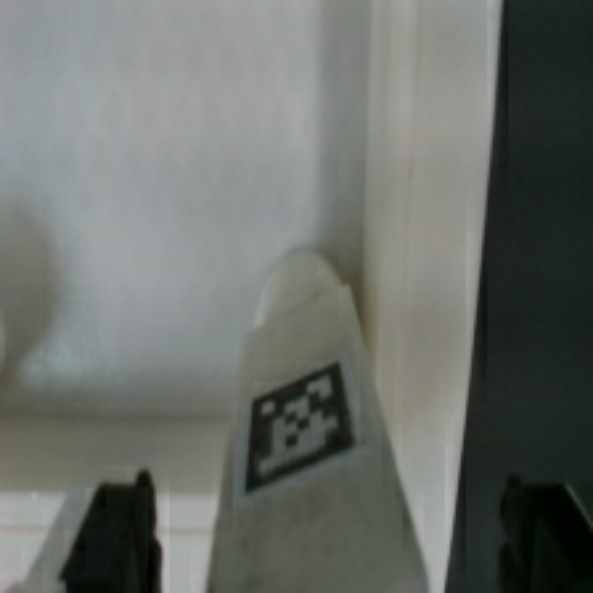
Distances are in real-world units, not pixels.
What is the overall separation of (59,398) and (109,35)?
6.9cm

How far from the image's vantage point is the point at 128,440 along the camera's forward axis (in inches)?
5.28

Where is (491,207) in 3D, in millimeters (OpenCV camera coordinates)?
(63, -16, 139)

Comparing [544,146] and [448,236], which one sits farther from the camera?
[544,146]

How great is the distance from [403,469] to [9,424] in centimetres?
12.7

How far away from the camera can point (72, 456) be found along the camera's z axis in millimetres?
129

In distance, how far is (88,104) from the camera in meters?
0.12

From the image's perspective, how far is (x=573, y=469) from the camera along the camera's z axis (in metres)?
0.16

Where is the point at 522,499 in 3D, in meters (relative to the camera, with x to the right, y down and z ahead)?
(0.041, 0.022, 0.078)

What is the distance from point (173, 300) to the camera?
13.5 cm

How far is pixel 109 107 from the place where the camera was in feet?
0.41

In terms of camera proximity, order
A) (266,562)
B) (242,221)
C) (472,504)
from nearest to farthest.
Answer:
1. (266,562)
2. (242,221)
3. (472,504)

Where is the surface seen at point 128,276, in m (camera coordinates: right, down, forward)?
(-0.055, -0.003, 0.133)

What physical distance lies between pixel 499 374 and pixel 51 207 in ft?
0.50

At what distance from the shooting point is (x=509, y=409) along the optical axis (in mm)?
152

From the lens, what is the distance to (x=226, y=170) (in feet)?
0.42

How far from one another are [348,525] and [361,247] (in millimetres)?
78

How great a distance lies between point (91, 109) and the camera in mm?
124

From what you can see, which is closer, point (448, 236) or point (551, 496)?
point (551, 496)

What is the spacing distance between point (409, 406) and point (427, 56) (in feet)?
0.17

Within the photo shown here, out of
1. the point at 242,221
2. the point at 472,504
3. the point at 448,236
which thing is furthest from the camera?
the point at 472,504

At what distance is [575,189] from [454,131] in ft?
0.21
